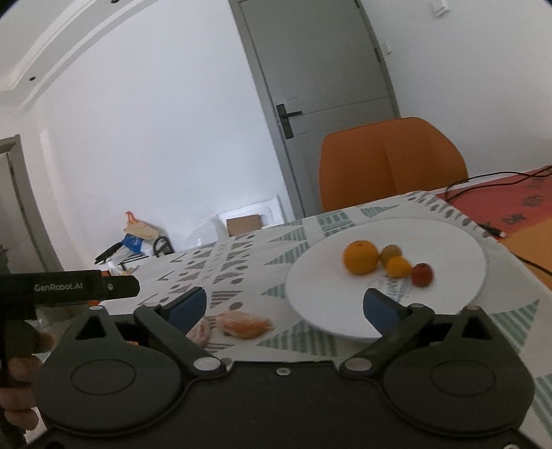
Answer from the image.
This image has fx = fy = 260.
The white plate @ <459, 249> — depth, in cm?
About 23.2 cm
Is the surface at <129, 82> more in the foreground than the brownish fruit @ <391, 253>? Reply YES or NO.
NO
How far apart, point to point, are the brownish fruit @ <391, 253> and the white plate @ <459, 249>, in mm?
About 81 mm
